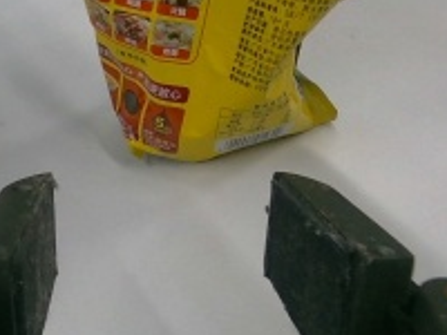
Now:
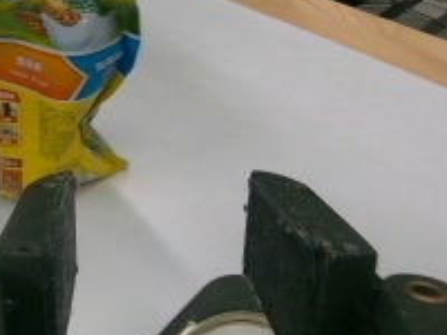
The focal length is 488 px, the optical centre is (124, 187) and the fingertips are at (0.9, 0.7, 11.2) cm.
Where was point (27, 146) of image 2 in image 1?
[208, 63]
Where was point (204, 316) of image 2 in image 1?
out of view
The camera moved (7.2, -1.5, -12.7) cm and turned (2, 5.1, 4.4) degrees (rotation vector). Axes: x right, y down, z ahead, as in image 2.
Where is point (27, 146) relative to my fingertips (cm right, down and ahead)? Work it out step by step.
In image 1: (208, 63)
Lens distortion: small
Corrected for the turn = (208, 63) rotated by (-2, -5.1, -4.4) degrees = (154, 78)
Disparity in x = 154 - 27 = 127 px
Pixels from centre = 154 - 124 = 30 px
Depth = (focal length * move right - pixels from centre * move ahead) / disparity = (488 * 7.2 - 30 * (-12.7)) / 127 = (3513.6 - (-381)) / 127 = 3894.6 / 127 = 30.7 cm
Right of the camera = (x - centre x) * depth / focal length = (27 - 124) * 30.7 / 488 = -6.1 cm
Down from the camera = (y - centre y) * depth / focal length = (146 - 187) * 30.7 / 488 = -2.6 cm
From the fingertips = (right, down, depth) - fingertips = (-6.1, -2.6, 30.7) - (0.9, 0.7, 11.2) = (-7.0, -3.3, 19.5) cm
Between the fingers? no
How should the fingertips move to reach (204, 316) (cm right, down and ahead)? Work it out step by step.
In image 1: out of view, so can't triangulate
Estimated depth ~ 19.1 cm
Right of the camera = (x - centre x) * depth / focal length = (204 - 124) * 19.1 / 488 = 3.1 cm
Down from the camera = (y - centre y) * depth / focal length = (316 - 187) * 19.1 / 488 = 5.0 cm
From the fingertips = (right, down, depth) - fingertips = (3.1, 5.0, 19.1) - (0.9, 0.7, 11.2) = (2.2, 4.3, 7.9) cm
Between the fingers? no
